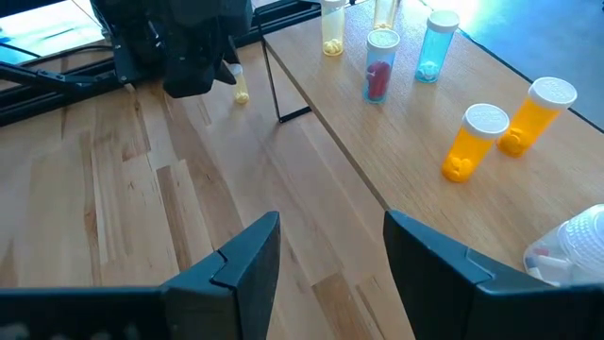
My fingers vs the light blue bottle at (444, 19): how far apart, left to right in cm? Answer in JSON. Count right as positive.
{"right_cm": 10.4}
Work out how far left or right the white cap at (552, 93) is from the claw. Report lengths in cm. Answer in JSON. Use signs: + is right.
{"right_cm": 15.3}
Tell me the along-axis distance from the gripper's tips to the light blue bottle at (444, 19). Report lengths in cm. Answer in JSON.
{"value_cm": 18.9}
